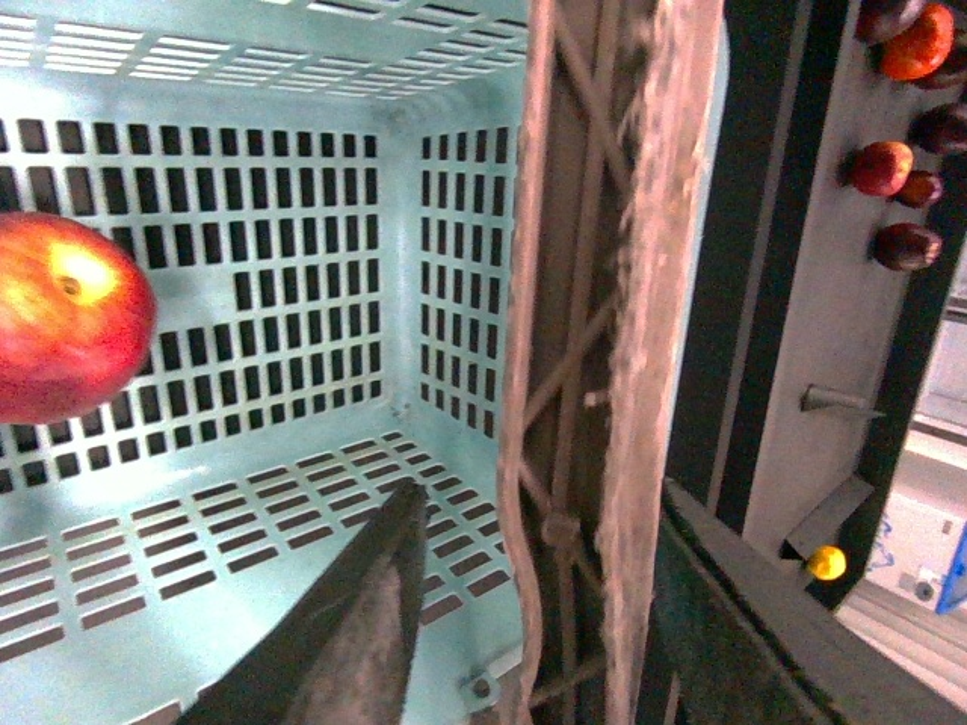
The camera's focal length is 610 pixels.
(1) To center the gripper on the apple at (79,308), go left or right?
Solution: left
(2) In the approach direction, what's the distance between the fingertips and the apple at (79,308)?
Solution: 0.120 meters
